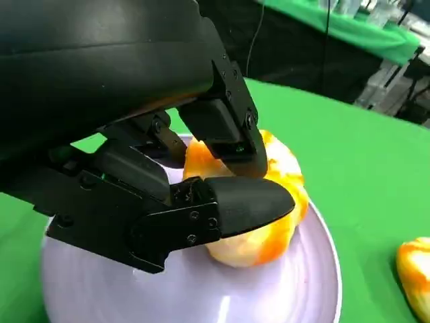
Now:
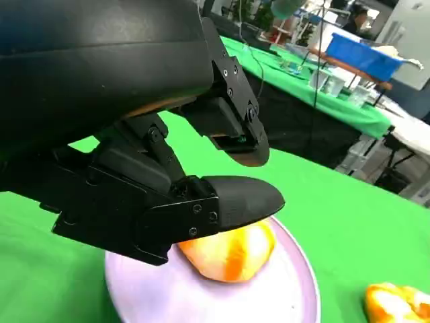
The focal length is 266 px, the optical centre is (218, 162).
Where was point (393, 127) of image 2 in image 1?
[422, 48]
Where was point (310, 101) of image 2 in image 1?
[321, 25]
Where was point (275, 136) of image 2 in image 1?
[281, 74]
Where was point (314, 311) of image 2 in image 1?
[333, 286]
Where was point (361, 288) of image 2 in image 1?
[391, 246]
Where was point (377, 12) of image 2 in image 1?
out of view
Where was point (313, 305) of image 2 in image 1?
[332, 279]
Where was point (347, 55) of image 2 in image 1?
out of view
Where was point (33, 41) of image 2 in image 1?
on the gripper
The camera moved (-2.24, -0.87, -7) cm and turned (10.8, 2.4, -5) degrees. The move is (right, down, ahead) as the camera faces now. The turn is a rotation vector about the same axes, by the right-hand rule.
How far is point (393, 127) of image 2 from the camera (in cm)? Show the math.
Same point in image 1: (422, 48)
Lens distortion: small
Without the rotation = (422, 48) rotated by (-10.8, -2.4, 5) degrees = (401, 122)
Disparity in x = 401 - 393 = 8 px, too small to triangulate
Depth ≈ 86.6 cm
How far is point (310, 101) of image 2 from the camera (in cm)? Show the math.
Same point in image 1: (321, 25)
Lens distortion: small
Without the rotation = (321, 25) rotated by (-10.8, -2.4, 5) degrees = (310, 93)
Disparity in y = 93 - 101 = -8 px, too small to triangulate
Depth ≈ 83.5 cm
